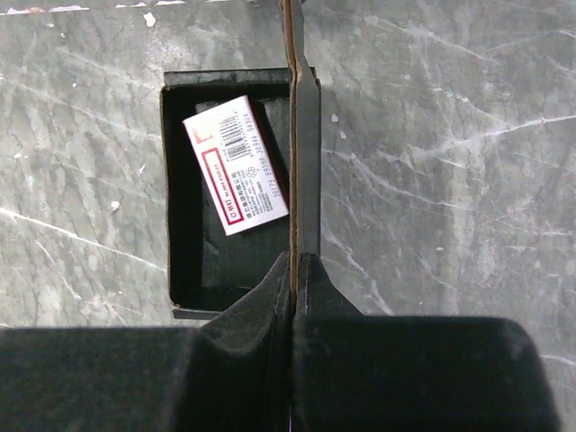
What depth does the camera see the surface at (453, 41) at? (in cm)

21 centimetres

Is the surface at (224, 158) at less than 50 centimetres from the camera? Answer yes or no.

yes

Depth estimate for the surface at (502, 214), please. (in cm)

22 centimetres

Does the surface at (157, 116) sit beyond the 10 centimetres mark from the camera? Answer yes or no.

yes

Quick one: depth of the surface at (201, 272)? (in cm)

24 centimetres

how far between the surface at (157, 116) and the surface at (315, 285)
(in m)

0.18 metres

